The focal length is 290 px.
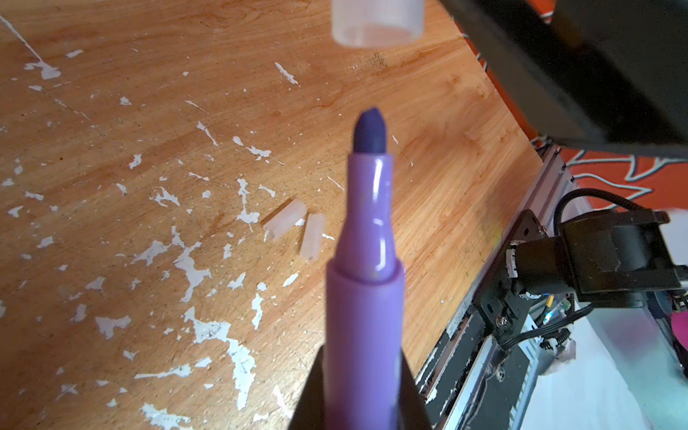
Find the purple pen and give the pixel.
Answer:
(365, 258)

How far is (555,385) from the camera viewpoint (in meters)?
0.370

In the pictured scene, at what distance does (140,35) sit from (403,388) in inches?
11.63

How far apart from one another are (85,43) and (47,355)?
7.67 inches

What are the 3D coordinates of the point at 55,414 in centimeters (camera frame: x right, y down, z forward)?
(-15.1, 9.7, 16.7)

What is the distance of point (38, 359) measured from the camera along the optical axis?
0.553 ft

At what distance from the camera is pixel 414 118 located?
0.371 metres

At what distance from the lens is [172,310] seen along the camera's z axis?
0.661 feet

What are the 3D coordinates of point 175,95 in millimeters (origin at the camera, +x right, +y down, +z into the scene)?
(-135, -90, 234)

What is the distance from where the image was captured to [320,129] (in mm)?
294

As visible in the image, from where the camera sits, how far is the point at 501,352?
0.339 metres

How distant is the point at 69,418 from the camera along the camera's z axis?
0.169 m

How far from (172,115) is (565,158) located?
67.1cm

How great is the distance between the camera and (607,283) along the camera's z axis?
0.269 m

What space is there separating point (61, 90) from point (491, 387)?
444 millimetres

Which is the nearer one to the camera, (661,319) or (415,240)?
(415,240)

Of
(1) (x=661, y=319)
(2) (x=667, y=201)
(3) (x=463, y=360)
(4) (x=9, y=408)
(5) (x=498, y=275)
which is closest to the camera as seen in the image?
(4) (x=9, y=408)

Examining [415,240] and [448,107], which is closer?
[415,240]
